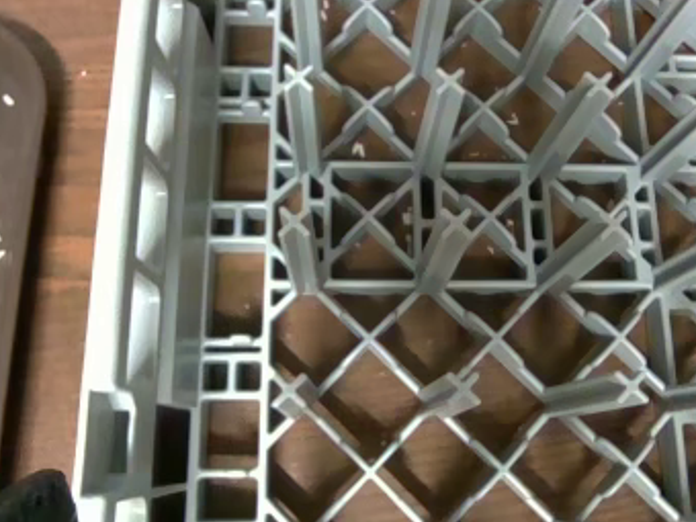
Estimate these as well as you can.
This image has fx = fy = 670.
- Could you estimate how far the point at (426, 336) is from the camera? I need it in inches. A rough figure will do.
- Its depth is about 12 in.
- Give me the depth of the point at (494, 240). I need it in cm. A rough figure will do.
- 30 cm, roughly.
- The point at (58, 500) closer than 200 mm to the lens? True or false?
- True
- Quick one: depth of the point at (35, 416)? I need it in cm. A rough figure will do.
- Close to 29 cm.
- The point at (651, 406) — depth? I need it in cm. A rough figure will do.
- The depth is 28 cm.
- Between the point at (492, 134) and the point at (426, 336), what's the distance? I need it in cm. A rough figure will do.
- That's roughly 10 cm.
